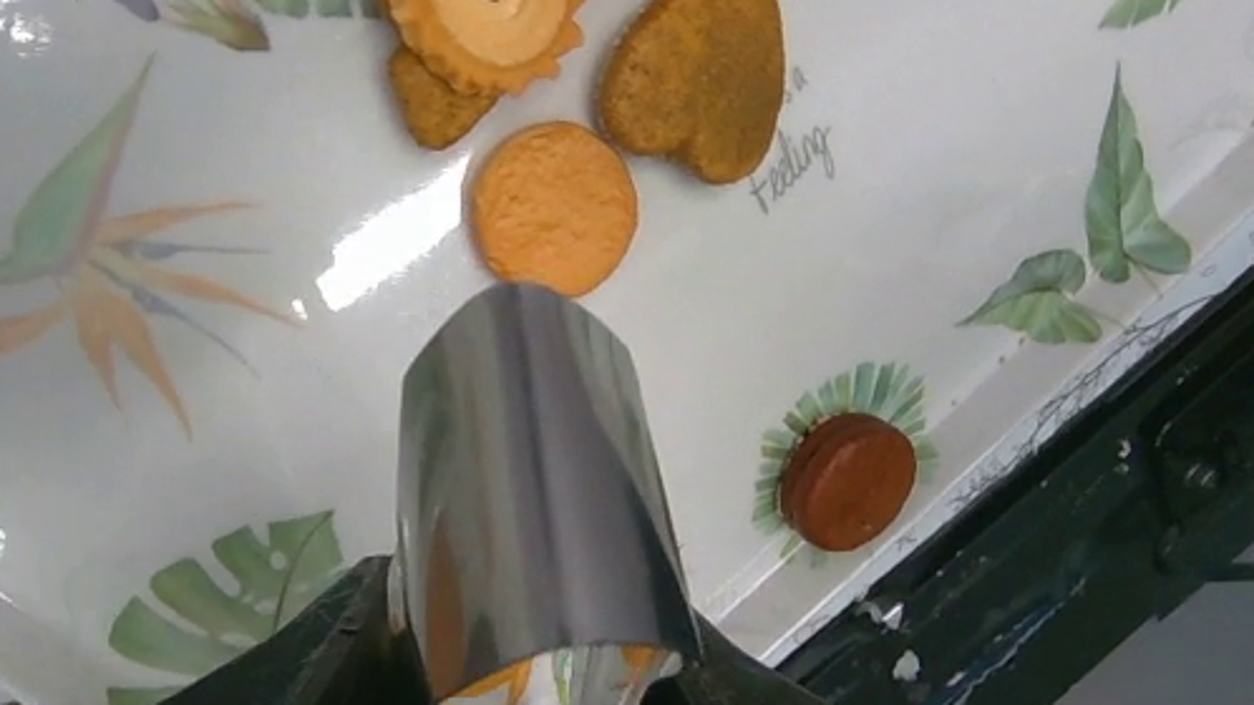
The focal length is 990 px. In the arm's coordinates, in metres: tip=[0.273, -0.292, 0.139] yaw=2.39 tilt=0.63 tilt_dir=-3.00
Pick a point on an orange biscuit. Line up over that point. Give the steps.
Orange biscuit: pixel (552, 192)
Spot straight below the gripper: (328, 378)
Offset right in the picture ~ 0.055 m
Offset up in the picture ~ 0.043 m
Picture right, in the arm's axes = (cos(yaw), sin(yaw)) = (cos(2.39), sin(2.39)) = (-0.731, 0.683)
Picture up, in the arm's axes = (-sin(yaw), cos(yaw)) = (-0.683, -0.731)
Move = offset right * picture right + offset up * picture up = 0.055 * (-0.731, 0.683) + 0.043 * (-0.683, -0.731) = (-0.070, 0.006) m
New position = tip + move = (0.273, -0.292) + (-0.070, 0.006) = (0.203, -0.286) m
Length of the move = sqrt((-0.070)**2 + 0.006**2) = 0.070 m
Lined up before moving (within 0.02 m)? 0.070 >= 0.02, so no
